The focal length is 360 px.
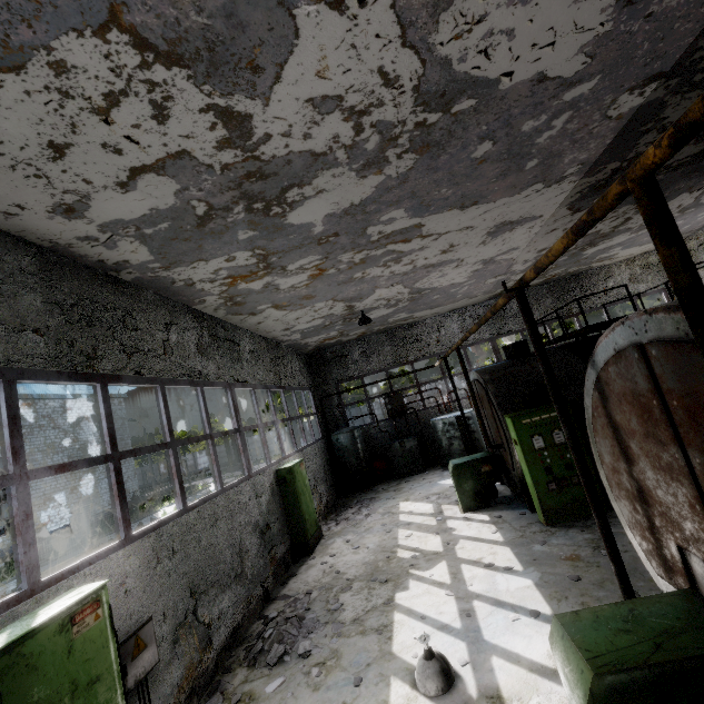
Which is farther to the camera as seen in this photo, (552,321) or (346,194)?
(552,321)

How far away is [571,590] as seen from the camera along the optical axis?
218 inches

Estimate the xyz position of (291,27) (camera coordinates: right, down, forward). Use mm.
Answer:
(-526, -2838, 3114)

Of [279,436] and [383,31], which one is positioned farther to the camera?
[279,436]

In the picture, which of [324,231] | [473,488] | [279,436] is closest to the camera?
[324,231]

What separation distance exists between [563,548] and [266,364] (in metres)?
9.45

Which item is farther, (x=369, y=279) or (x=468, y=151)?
(x=369, y=279)

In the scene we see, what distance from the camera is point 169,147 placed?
3.97m

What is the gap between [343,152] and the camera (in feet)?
15.7

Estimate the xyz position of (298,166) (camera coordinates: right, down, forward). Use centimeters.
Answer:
(-72, -251, 482)

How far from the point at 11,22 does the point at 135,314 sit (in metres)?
4.47

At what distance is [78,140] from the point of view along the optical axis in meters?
3.61

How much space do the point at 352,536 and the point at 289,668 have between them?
5103mm

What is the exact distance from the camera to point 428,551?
8.20m

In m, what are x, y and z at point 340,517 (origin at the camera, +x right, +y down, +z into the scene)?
(-0.40, 5.82, 12.50)

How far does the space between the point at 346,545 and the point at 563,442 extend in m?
6.26

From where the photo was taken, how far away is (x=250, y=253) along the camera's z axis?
6735 mm

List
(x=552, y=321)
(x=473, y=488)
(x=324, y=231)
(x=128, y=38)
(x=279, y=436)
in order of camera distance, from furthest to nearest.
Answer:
1. (x=552, y=321)
2. (x=279, y=436)
3. (x=473, y=488)
4. (x=324, y=231)
5. (x=128, y=38)

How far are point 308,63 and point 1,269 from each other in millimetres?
4332

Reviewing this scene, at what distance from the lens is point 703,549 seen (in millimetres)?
3066

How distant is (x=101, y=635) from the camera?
3.77 metres

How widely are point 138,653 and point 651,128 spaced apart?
1132 centimetres

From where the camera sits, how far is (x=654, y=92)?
5.34m
